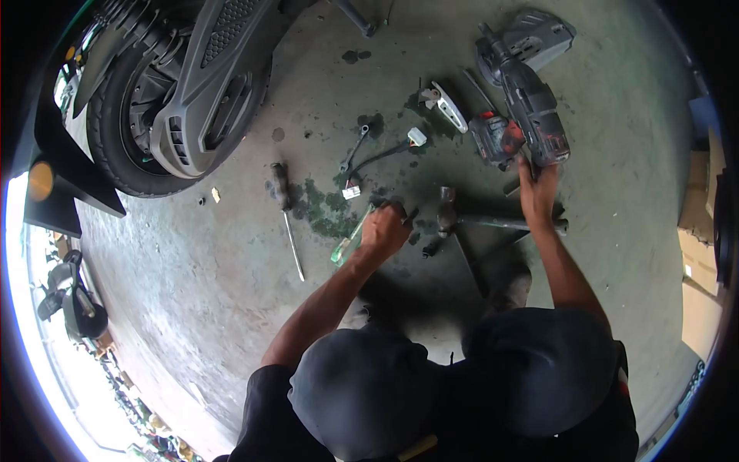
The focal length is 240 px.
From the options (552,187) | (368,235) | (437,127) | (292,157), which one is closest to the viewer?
(552,187)

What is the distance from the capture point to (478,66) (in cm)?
43.5

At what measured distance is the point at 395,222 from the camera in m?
0.426

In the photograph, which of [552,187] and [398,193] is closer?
[552,187]

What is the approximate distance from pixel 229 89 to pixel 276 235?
1.337ft

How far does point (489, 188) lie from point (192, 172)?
598mm

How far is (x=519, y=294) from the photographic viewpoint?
1.518 feet

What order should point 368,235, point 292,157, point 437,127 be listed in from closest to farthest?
point 368,235 → point 437,127 → point 292,157

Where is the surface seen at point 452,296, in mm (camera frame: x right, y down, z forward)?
(201, 169, 549)

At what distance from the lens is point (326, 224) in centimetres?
56.9

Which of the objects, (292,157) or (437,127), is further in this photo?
(292,157)

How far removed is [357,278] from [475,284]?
12.30 inches

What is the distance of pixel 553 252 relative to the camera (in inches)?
11.39

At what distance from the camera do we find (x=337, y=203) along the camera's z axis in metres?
0.558

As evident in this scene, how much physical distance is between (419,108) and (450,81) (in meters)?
0.108

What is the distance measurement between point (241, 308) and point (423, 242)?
0.616 meters

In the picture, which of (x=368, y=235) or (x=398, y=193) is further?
(x=398, y=193)

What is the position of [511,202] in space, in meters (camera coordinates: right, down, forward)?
(0.327, -0.061, 0.482)

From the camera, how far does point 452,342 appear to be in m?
0.563

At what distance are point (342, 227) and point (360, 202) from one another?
77 millimetres

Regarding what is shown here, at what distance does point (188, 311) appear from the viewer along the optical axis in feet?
2.459

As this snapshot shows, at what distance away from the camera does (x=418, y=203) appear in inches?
20.78

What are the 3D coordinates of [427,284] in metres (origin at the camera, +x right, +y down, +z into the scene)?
(0.137, 0.135, 0.556)
